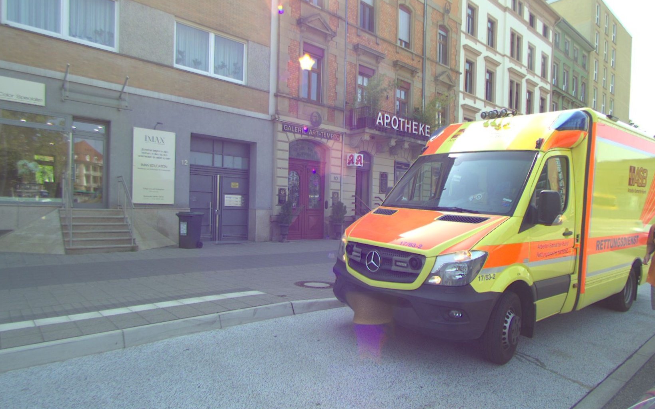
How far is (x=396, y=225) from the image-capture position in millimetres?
4148

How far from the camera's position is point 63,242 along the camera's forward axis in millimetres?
9430

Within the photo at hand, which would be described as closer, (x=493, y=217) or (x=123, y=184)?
(x=493, y=217)

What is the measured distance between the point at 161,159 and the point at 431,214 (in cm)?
1034

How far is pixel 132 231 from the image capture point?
1060 centimetres

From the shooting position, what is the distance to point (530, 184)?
13.4 feet

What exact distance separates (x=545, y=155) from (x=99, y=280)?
6.70m

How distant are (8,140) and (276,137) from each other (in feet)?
31.9

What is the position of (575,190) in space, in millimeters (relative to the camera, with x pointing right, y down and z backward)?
(2884, -160, -4664)

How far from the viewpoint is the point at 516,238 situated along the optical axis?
12.6 ft

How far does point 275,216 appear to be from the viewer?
14916 millimetres

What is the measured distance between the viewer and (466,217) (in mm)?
3843

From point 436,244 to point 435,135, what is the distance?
2573 mm

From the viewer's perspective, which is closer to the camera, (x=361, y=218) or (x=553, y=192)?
(x=553, y=192)

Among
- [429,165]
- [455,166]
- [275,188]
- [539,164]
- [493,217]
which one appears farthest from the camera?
[275,188]

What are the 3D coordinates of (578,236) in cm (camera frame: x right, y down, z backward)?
(291, 36, -465)

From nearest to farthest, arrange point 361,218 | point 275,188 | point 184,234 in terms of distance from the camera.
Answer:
point 361,218
point 184,234
point 275,188

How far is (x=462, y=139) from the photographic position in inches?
204

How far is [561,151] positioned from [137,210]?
36.6 ft

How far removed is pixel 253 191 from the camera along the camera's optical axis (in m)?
14.8

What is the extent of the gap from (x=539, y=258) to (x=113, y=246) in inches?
373

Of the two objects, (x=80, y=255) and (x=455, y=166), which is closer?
(x=455, y=166)

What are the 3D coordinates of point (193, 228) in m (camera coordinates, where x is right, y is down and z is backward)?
(-3.97, 0.68, -11.64)
